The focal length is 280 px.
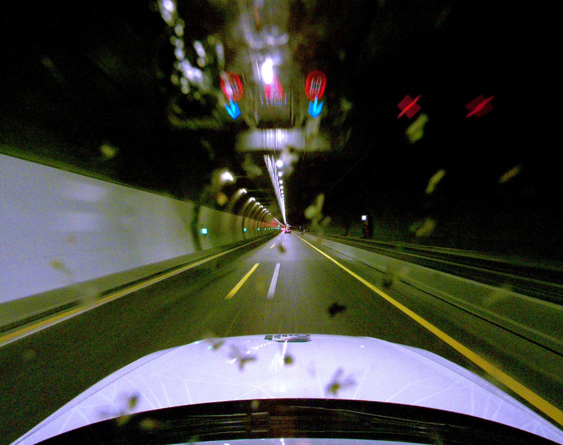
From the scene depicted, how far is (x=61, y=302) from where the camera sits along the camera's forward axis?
225 inches

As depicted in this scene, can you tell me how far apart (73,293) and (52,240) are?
1.71 meters

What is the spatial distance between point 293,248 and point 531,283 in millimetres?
14414

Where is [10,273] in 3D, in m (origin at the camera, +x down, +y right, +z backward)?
(1.07, -5.73, -5.99)

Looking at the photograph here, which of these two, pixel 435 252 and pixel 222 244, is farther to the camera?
pixel 222 244

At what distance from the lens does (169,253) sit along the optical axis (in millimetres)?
13944

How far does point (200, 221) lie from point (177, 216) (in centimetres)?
420

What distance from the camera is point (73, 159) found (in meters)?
7.53

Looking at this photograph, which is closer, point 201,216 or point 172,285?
point 172,285

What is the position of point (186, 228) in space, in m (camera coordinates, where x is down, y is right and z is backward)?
(0.35, -5.70, -16.88)

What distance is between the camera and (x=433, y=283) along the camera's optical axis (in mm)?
6161

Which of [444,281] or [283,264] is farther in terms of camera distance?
[283,264]

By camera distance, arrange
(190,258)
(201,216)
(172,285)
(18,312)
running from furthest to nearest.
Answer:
(201,216)
(190,258)
(172,285)
(18,312)

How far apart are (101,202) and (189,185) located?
696cm

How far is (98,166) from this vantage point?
8.58 metres

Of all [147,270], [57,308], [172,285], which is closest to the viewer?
[57,308]

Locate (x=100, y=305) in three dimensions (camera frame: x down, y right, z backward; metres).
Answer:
(1.67, -3.70, -5.76)

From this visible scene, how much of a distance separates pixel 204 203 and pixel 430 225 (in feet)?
54.9

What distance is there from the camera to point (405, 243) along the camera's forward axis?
24037mm

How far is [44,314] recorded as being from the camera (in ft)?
16.8

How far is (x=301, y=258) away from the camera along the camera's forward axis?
46.1ft

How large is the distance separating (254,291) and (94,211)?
5.91 meters

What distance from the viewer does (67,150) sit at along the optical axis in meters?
7.29
